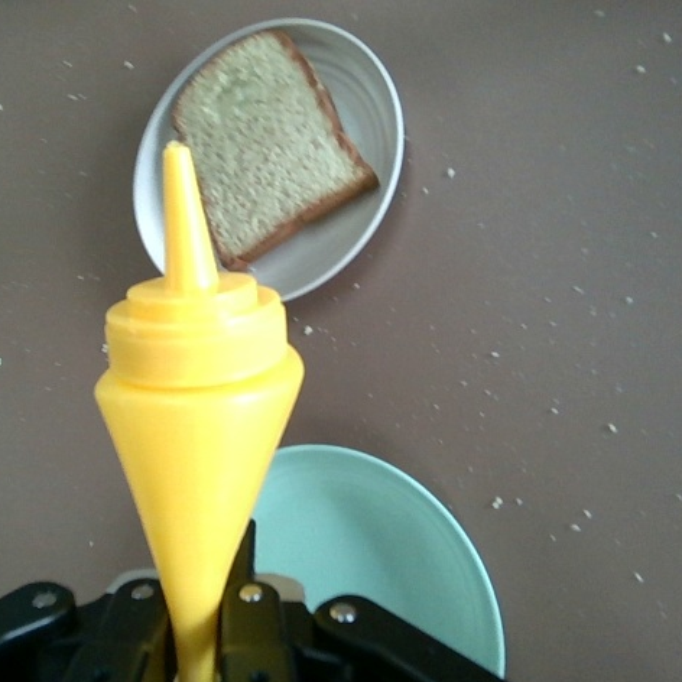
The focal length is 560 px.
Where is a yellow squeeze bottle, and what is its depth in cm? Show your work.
Location: (197, 390)
Edges: (96, 394), (276, 446)
Span in pixels = √((276 − 96)² + (446 − 394)²) = 187 px
Physical span ≈ 3.8 cm
Distance from the camera = focal length × physical span / span in pixels = 560 × 3.8 / 187 = 11.4 cm
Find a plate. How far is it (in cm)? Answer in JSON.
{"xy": [312, 256], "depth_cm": 36.6}
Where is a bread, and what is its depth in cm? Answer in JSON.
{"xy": [278, 162], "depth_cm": 36.4}
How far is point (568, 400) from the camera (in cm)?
29.8
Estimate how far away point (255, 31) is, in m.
0.38
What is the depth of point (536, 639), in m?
0.29
